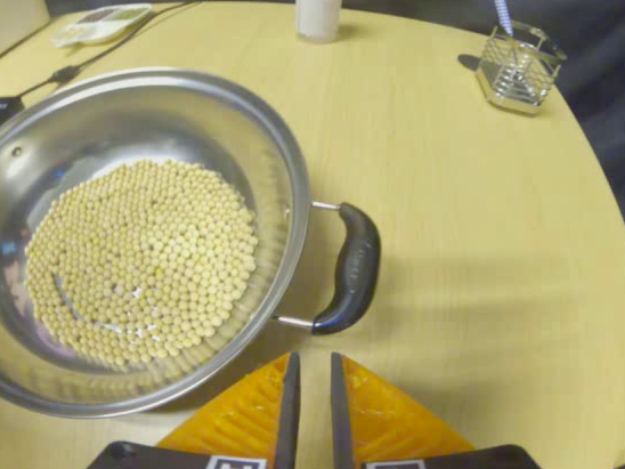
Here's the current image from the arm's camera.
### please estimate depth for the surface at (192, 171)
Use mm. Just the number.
268

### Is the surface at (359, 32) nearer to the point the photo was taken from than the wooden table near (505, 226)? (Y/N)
N.

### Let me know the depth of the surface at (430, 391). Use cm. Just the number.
20.2

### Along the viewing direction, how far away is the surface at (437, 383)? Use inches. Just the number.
8.1

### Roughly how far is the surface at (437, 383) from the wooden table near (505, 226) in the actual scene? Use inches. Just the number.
6.3

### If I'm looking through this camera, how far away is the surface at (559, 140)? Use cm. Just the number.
35.3

